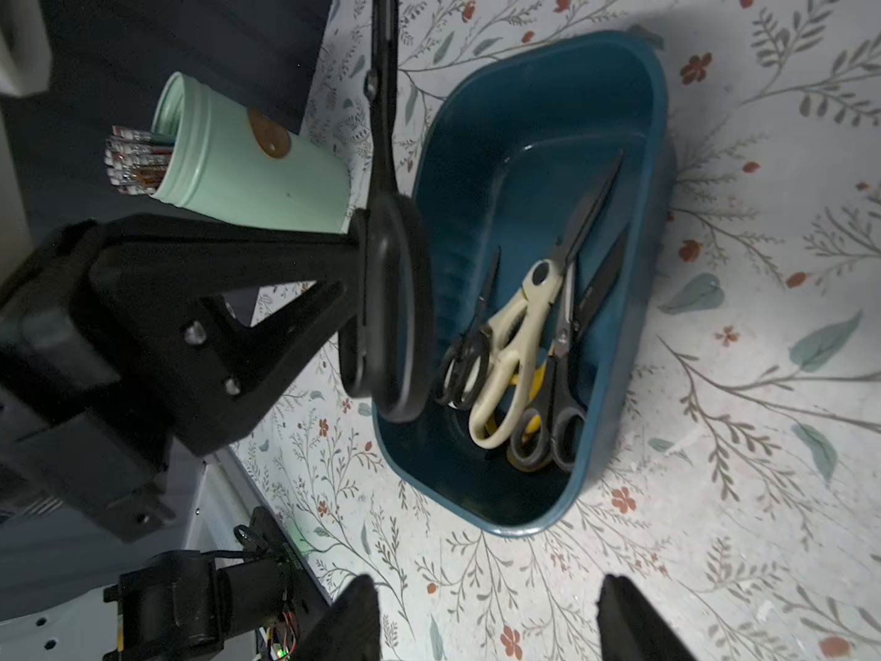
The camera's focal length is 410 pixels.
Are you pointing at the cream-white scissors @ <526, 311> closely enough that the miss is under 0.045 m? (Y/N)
Y
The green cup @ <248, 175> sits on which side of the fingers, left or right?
Left
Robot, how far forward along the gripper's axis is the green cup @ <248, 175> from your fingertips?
0.350 m
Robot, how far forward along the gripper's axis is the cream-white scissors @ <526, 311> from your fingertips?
0.209 m
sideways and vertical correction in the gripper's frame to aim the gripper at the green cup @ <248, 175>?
0.231 m left; 0.061 m up
